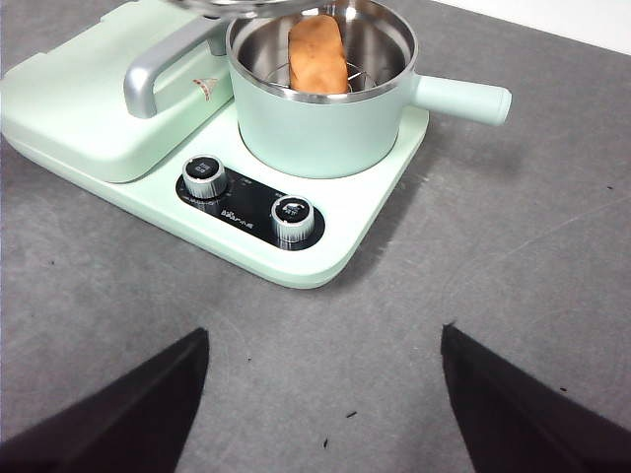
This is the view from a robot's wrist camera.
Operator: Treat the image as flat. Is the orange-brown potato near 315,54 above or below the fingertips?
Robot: Above
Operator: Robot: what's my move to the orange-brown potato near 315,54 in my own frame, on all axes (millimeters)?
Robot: Left by 6 millimetres, up by 78 millimetres and forward by 281 millimetres
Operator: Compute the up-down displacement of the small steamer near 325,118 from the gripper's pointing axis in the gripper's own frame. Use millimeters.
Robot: Up by 33 millimetres
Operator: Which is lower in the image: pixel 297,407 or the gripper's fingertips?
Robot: Pixel 297,407
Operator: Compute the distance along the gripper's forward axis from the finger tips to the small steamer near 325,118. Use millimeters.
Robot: 240 millimetres
